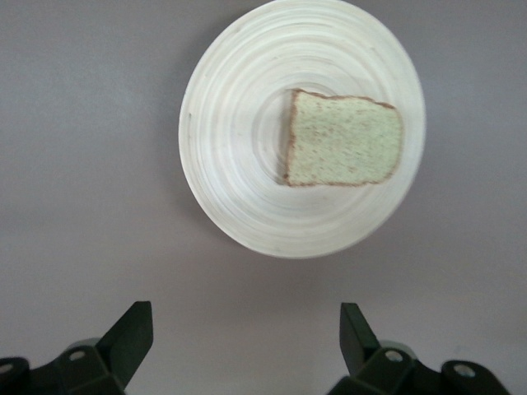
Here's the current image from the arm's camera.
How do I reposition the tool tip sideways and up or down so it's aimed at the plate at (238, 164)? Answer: left: 0.024m, then up: 0.086m
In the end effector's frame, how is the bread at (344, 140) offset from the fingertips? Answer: right: 0.107m, then up: 0.117m, then forward: 0.242m
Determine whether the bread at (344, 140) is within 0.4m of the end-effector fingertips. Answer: yes
